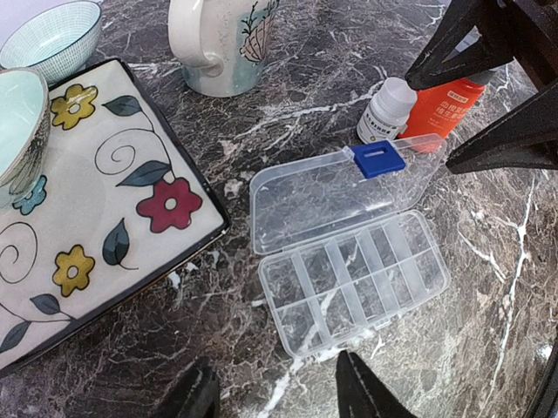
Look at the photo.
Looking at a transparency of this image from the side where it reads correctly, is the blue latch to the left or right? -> right
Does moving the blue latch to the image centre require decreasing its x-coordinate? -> yes
